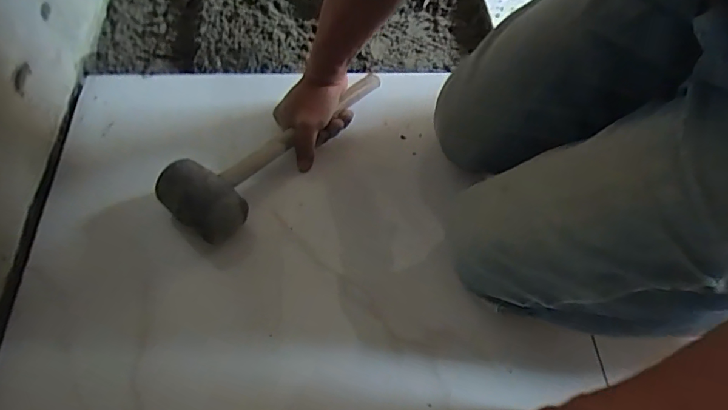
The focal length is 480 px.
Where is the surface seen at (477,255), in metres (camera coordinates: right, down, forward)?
(0.104, 0.047, 0.443)

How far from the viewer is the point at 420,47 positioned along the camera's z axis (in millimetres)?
759

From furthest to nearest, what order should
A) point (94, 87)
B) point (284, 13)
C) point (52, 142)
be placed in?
point (284, 13) → point (94, 87) → point (52, 142)

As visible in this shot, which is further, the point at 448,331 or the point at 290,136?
the point at 290,136

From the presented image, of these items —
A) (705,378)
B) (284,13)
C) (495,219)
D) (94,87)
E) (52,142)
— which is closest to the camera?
(705,378)

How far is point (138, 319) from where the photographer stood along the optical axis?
527mm

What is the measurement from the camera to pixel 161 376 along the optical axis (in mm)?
437

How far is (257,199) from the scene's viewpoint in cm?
53.1

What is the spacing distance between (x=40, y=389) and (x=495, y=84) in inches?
20.44

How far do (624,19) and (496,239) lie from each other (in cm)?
21.6

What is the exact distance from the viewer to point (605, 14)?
1.396 feet

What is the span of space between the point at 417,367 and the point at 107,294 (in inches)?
13.77

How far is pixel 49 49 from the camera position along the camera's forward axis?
528mm

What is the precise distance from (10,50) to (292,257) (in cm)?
34.6

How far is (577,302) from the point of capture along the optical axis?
386mm

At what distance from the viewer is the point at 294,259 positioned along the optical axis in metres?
0.511

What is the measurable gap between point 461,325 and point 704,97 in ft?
0.894

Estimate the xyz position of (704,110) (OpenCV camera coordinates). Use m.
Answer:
(0.230, -0.064, 0.332)

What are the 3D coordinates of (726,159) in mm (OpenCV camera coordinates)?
(238, -30, 322)

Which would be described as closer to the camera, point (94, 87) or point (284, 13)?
point (94, 87)

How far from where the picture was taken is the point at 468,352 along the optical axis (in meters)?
0.460

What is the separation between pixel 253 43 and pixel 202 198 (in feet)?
1.054

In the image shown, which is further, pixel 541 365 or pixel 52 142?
pixel 52 142
